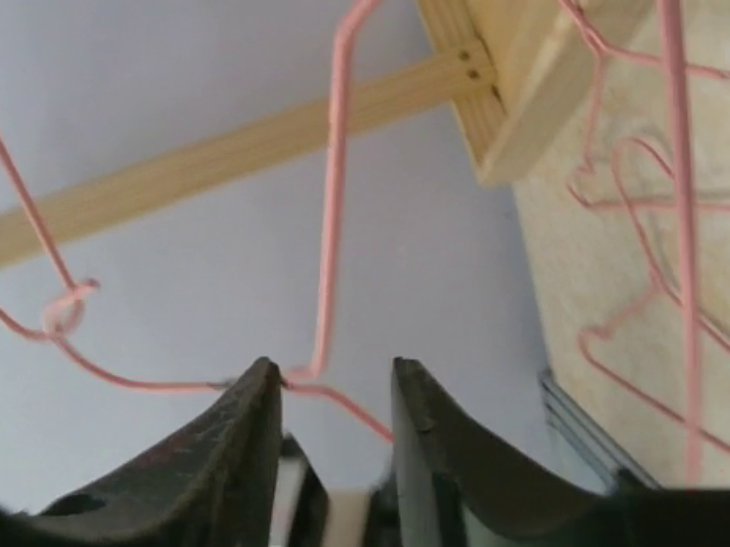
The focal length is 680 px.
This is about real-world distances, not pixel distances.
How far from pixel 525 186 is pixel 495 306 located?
0.185 m

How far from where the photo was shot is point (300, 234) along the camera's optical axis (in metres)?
0.798

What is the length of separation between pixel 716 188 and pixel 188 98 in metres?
0.555

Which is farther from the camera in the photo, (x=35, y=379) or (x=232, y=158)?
(x=35, y=379)

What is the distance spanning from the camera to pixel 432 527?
0.255 feet

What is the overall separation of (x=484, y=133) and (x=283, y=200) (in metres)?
0.244

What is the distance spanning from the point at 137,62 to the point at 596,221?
0.506 m

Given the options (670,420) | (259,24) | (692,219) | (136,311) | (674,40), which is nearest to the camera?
(674,40)

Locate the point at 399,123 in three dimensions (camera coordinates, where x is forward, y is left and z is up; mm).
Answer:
(780, -39, 171)

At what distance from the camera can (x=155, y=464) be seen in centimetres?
8.7

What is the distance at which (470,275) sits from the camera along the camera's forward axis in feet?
2.727

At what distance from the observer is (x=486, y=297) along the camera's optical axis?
2.754 ft

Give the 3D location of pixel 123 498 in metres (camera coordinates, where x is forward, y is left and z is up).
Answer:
(0.072, 0.026, -0.024)

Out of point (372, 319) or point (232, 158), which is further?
point (372, 319)

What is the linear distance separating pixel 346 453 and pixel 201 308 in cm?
25.9

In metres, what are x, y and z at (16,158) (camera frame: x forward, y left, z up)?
(0.745, 0.385, 0.127)

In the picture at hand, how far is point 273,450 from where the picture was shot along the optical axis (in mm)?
117

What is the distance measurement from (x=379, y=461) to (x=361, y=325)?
0.599 feet

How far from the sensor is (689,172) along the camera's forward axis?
0.385m

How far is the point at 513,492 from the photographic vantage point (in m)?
0.076

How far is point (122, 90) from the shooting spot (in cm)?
74.0

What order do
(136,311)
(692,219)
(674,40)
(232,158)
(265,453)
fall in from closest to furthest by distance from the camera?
(265,453), (674,40), (692,219), (232,158), (136,311)

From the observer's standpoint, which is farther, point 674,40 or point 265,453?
point 674,40
